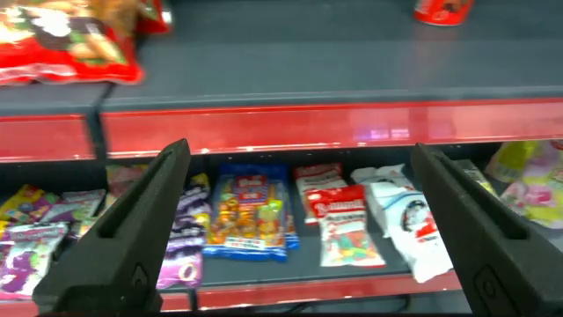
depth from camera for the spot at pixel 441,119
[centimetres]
25.6

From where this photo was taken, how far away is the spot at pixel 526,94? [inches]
10.2

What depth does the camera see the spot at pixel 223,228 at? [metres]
0.555

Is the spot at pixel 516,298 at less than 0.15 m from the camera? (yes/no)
yes

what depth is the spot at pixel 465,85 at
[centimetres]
26.7

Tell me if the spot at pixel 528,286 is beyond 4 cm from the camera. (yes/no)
yes

